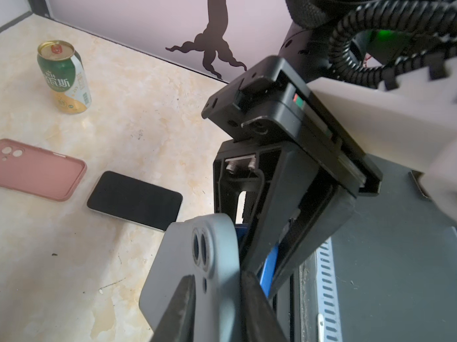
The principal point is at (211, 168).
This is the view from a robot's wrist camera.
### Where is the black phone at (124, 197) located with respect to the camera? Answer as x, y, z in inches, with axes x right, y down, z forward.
(-6.1, 2.2, 14.9)

